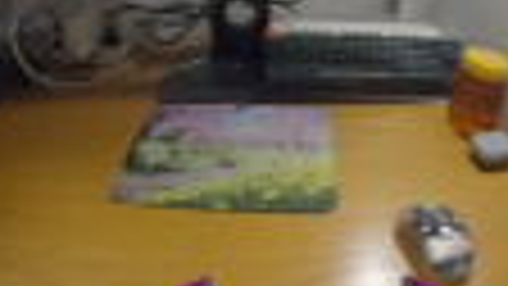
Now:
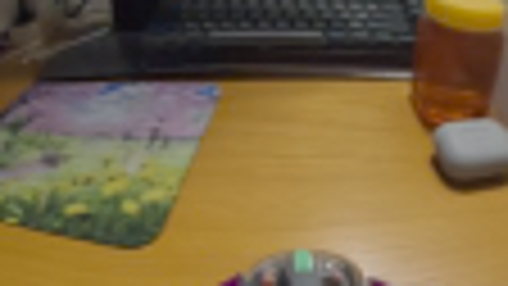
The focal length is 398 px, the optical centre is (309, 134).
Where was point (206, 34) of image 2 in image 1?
[314, 72]
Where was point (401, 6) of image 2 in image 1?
[435, 50]
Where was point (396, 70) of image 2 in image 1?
[435, 97]
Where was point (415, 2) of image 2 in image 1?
[444, 48]
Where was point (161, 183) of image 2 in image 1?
[322, 174]
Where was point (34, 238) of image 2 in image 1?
[245, 218]
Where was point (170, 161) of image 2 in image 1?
[320, 160]
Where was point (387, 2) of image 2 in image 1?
[425, 46]
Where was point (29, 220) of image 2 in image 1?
[236, 206]
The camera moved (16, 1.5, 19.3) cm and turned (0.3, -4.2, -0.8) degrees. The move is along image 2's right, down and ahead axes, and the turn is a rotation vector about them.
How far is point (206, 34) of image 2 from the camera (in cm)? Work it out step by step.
Match in image 1: (314, 72)
Lens distortion: too large to triangulate
Estimated depth ≈ 39.5 cm
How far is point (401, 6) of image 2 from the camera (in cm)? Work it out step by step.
Match in image 1: (435, 50)
Lens distortion: too large to triangulate
Estimated depth ≈ 44.9 cm
